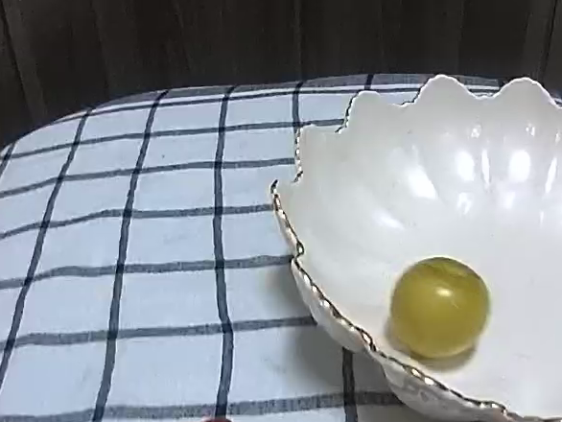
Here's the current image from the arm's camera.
how wide the green-yellow round fruit near (441, 301) is?
=> 2 inches
What distance is the green-yellow round fruit near (441, 301) from the camera at?
A: 10 inches
B: 5 inches
C: 21 inches
=> A
If I'm looking through this camera, how far away is the white scalloped bowl near (515, 185)?
A: 7 inches
B: 15 inches
=> B
Between the checked cloth near (100, 293) and the green-yellow round fruit near (441, 301), how far is it?
A: 4 inches
B: 16 inches
C: 8 inches
D: 2 inches
=> C
